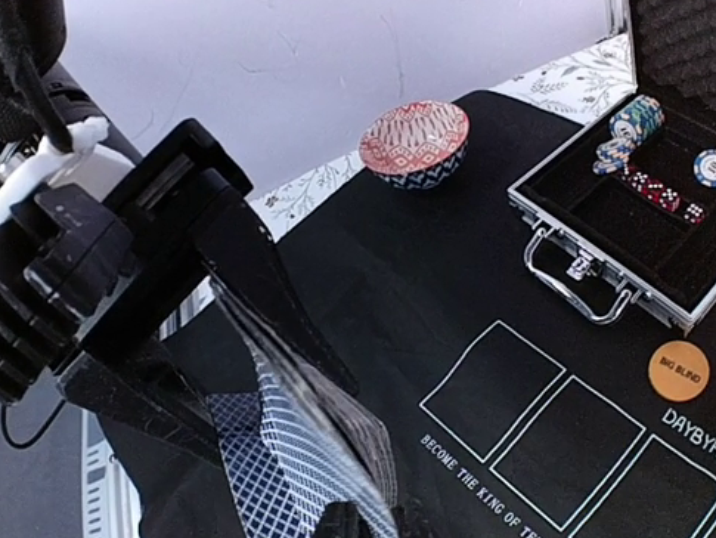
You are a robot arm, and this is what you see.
estimated depth of the spot at (699, 121)	40 centimeters.
estimated depth of the spot at (673, 172)	41 centimeters.
estimated depth of the spot at (545, 2)	59 centimeters.
estimated depth of the spot at (422, 321)	43 centimeters.
estimated depth of the spot at (92, 340)	14 centimeters.
estimated depth of the spot at (650, 79)	44 centimeters.
the spot at (673, 172) to the spot at (406, 285) straight line	28 centimeters.
depth reading for the spot at (406, 285)	45 centimeters.
